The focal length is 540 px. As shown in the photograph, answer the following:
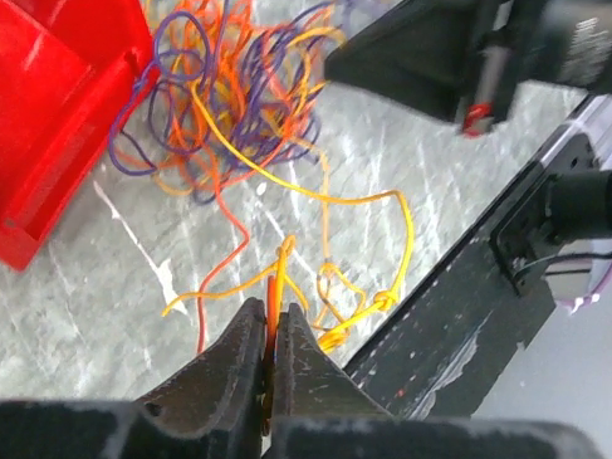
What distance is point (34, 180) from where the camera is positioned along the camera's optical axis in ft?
0.73

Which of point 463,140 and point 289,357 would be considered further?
point 463,140

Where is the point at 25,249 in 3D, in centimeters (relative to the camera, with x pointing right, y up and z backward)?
(-11.8, -0.9, -22.6)

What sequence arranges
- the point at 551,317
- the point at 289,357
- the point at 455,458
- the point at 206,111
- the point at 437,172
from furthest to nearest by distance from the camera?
the point at 551,317
the point at 437,172
the point at 206,111
the point at 289,357
the point at 455,458

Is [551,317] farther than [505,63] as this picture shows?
Yes

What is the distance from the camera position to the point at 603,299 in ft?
1.92

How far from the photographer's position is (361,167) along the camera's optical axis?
39.2 centimetres

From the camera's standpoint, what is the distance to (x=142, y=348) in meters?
0.29

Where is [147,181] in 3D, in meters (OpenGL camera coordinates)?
(-0.087, 0.026, -0.297)

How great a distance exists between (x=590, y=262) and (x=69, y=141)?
505 millimetres

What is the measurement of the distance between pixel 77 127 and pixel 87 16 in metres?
0.05

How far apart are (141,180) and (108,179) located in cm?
1.8

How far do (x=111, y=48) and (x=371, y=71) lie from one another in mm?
133

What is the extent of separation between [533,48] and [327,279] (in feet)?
0.63

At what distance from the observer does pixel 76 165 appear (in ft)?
0.80

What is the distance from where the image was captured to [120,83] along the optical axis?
9.79 inches

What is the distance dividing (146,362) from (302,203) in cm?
14.0

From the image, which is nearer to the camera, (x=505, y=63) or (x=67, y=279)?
(x=505, y=63)

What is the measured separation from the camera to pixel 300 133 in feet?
1.15

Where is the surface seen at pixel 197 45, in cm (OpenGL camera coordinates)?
(-6.2, 10.5, -31.3)

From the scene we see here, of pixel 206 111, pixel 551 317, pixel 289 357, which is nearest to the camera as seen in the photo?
pixel 289 357

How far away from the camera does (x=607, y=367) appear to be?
583mm

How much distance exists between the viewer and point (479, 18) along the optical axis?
245 mm
